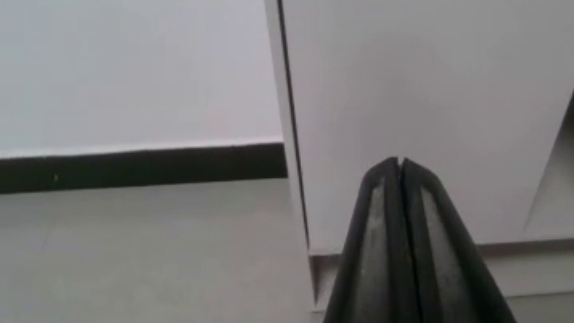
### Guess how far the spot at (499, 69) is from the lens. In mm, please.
about 418 millimetres

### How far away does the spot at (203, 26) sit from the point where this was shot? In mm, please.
about 688 millimetres

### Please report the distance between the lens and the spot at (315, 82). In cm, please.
about 43 centimetres

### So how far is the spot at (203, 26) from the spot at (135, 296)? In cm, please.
about 37 centimetres

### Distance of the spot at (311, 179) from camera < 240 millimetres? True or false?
false

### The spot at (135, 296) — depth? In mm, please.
about 739 millimetres

